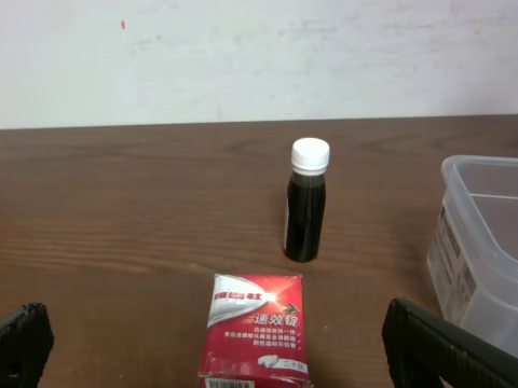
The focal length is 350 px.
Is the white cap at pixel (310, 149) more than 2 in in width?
No
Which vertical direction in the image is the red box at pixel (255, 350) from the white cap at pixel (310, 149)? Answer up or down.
Down
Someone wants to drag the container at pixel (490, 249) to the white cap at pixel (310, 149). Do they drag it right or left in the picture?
Left
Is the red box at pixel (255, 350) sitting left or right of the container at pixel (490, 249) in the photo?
Left
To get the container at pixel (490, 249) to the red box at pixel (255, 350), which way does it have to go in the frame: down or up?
Down
